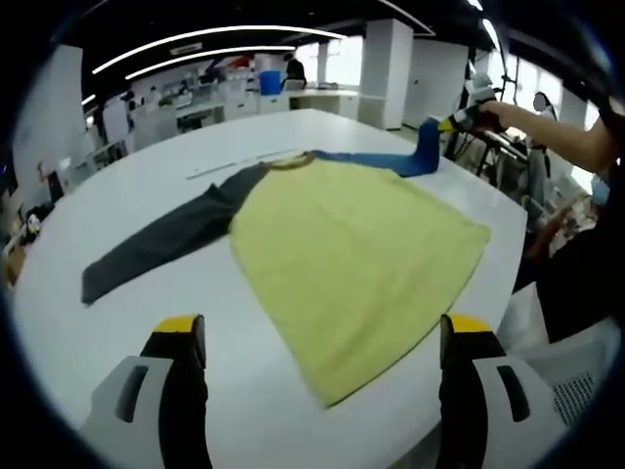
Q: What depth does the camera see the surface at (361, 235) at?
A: Approx. 27.5 cm.
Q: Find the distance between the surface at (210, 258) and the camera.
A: Approx. 23.2 cm.
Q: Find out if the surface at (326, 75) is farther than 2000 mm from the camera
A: Yes.
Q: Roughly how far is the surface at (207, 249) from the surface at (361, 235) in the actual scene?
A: Approx. 20.6 cm.
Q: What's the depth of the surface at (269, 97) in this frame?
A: Approx. 199.9 cm.
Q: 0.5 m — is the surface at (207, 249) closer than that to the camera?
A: Yes.
